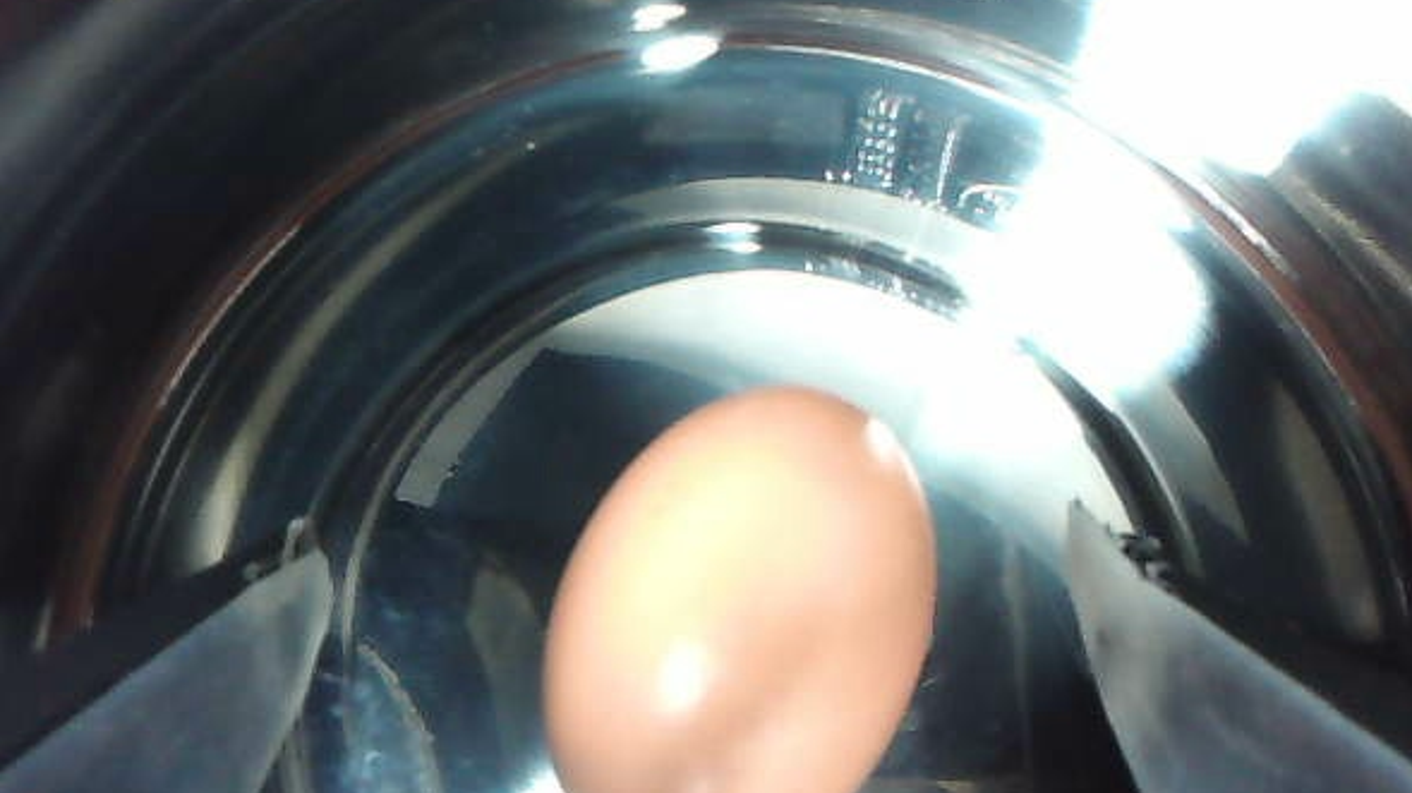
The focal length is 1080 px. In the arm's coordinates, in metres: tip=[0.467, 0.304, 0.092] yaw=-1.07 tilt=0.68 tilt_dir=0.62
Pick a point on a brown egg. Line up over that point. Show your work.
Brown egg: at (744, 616)
Spot straight below the gripper: (706, 552)
Offset right in the picture ≈ 0.005 m
Offset up in the picture ≈ -0.008 m
Picture right, in the arm's axes = (cos(yaw), sin(yaw)) = (cos(-1.07), sin(-1.07)) = (0.480, -0.877)
Picture up, in the arm's axes = (-sin(yaw), cos(yaw)) = (0.877, 0.480)
Move = offset right × picture right + offset up × picture up = 0.005 × (0.480, -0.877) + (-0.008) × (0.877, 0.480) = (-0.005, -0.008) m
Target = tip + move = (0.467, 0.304) + (-0.005, -0.008) = (0.462, 0.296) m
Distance to move = √((-0.005)² + (-0.008)²) = 0.009 m
Lined up before moving (within 0.02 m)? 0.009 < 0.02, so yes
